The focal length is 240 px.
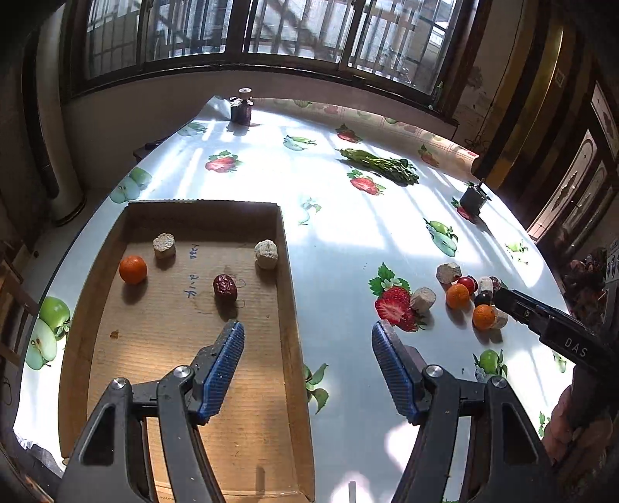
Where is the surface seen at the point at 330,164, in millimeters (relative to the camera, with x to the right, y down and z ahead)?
(45, -192, 448)

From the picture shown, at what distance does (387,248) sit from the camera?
315 millimetres

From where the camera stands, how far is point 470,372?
21.2 cm

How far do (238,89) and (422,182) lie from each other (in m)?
1.07

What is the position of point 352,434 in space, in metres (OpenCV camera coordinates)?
(0.038, 0.148, 0.161)

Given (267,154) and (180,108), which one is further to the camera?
(180,108)

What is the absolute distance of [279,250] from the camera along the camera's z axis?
9.75 inches

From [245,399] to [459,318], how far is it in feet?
0.89

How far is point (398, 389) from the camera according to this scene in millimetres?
75

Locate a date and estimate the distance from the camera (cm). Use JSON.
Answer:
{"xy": [225, 287], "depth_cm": 20.8}

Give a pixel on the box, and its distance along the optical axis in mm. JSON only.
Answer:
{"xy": [288, 279], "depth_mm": 212}

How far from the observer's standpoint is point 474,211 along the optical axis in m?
0.46

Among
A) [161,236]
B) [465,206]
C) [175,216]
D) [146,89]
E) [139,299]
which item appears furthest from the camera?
[146,89]

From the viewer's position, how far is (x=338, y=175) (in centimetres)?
42.4

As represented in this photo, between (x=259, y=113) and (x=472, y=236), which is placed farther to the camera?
(x=259, y=113)

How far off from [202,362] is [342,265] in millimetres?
221

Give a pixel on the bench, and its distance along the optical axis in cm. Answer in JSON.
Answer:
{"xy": [340, 240], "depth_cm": 30.9}

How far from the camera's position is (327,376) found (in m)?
0.19

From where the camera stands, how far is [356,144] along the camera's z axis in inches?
22.21

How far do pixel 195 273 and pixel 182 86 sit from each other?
1.31m
